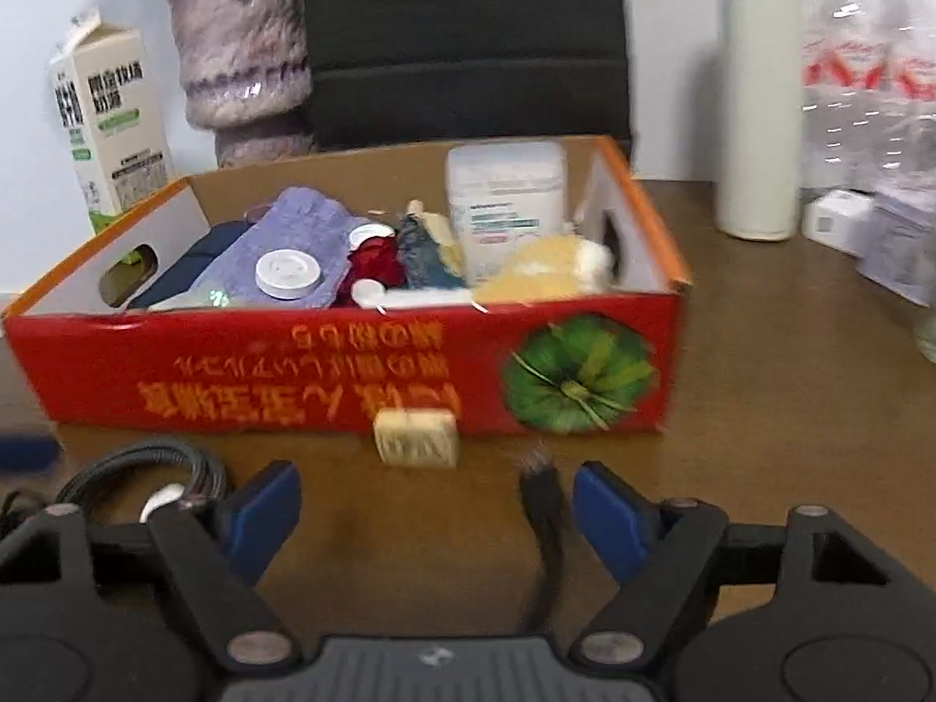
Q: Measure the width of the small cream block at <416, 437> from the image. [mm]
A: Maybe 34 mm.
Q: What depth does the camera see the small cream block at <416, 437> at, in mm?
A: It's roughly 234 mm from the lens.
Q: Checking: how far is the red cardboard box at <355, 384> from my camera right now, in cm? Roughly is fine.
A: Close to 24 cm.
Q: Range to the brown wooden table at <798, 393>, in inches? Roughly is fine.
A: Roughly 10 in from the viewpoint.
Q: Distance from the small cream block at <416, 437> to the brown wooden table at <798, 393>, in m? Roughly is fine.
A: Just about 0.18 m.
